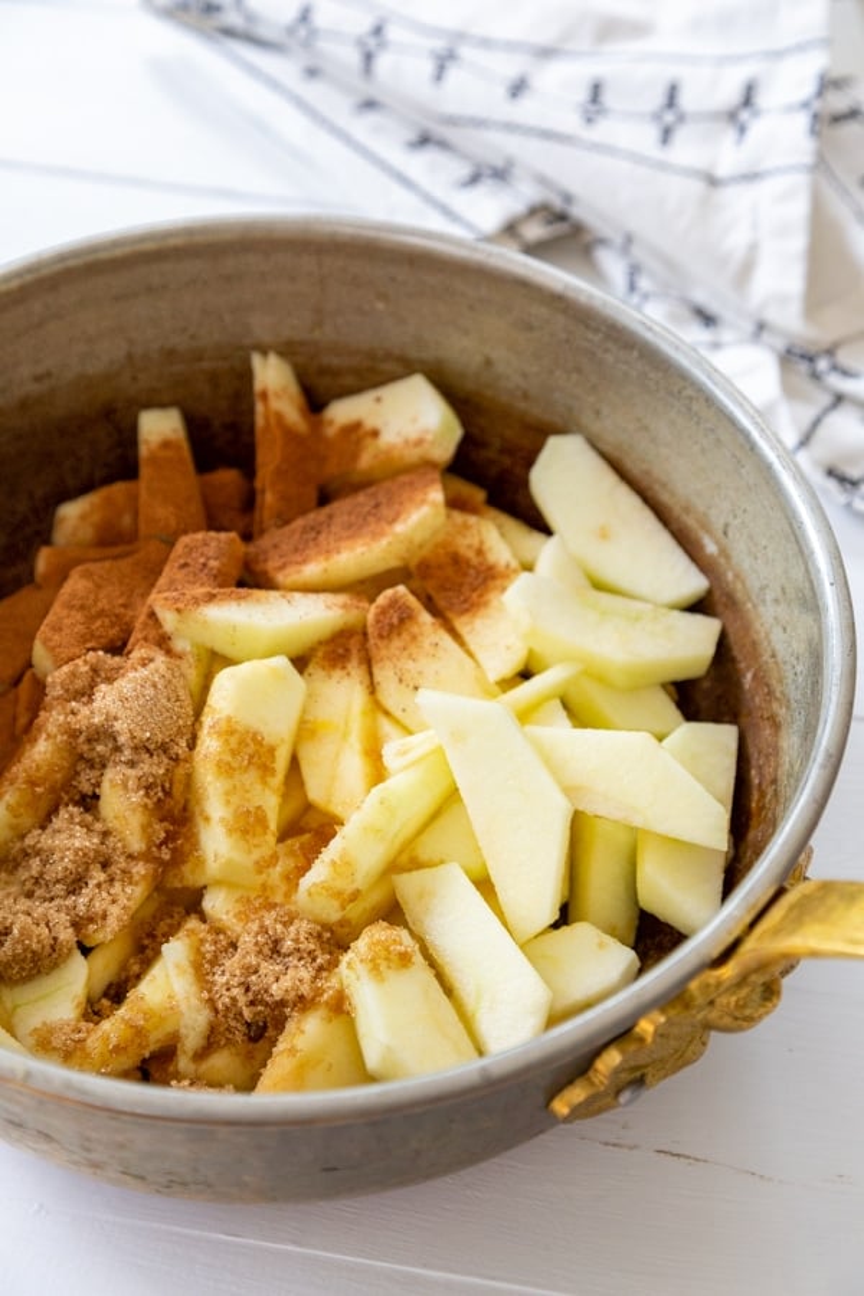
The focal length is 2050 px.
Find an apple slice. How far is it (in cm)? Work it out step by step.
Pixel: (507, 804)
Opposite edges: (464, 697), (550, 922)
Size in pixels = sqrt((550 - 464)**2 + (922 - 697)**2) = 241 px
Actual size ~ 5.8 cm
Depth = focal length * actual size / size in pixels = 2050 * 5.8 / 241 = 49.3 cm
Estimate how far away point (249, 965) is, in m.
0.475
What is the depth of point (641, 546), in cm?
55.8
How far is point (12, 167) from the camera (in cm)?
70.3
